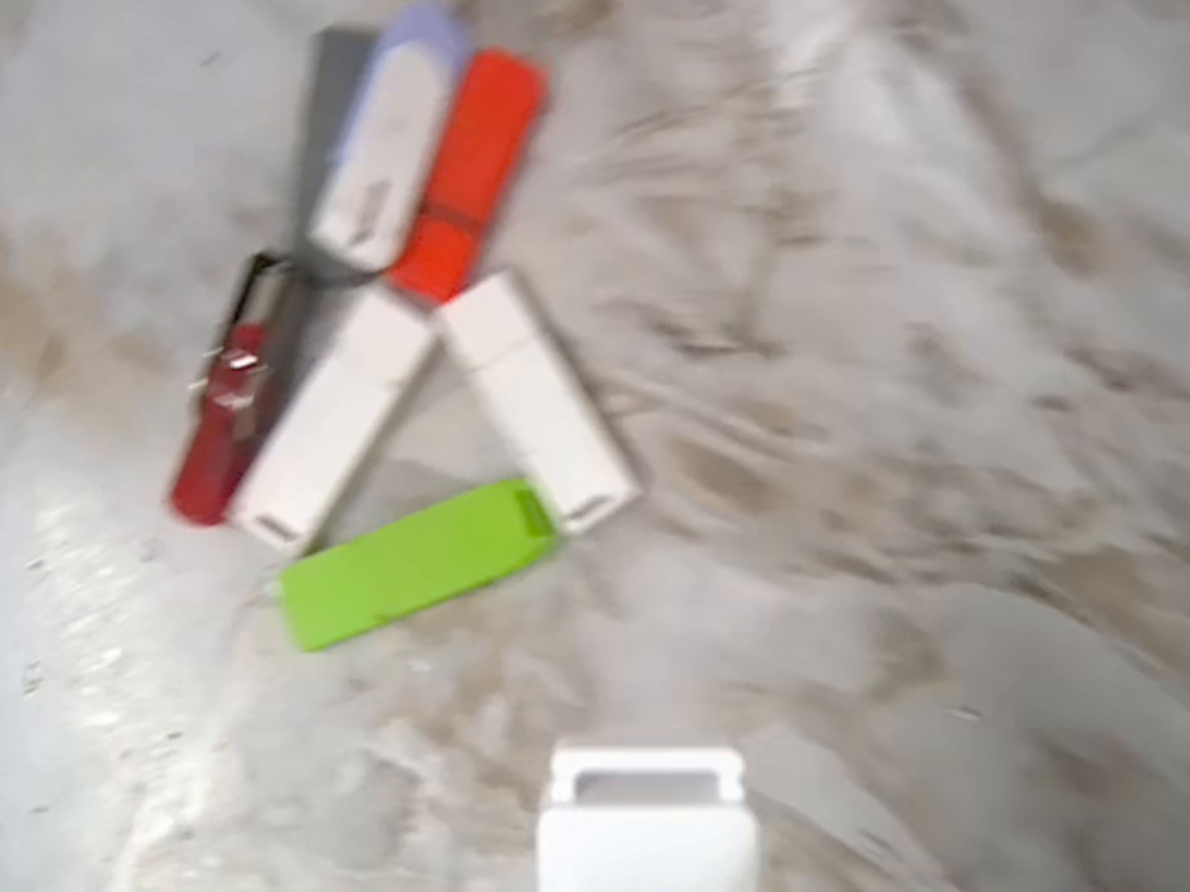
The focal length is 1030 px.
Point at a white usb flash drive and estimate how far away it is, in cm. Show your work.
Position in the image: (534, 401)
Edges: (465, 291), (607, 516)
Apparent size = √((607 − 465)² + (516 − 291)²) = 266 px
Actual size ≈ 5.6 cm
Distance from the camera = focal length × actual size ÷ apparent size = 1030 × 5.6 ÷ 266 = 21.7 cm
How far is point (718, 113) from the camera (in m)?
0.241
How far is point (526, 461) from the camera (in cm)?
22.5
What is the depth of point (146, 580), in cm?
22.3
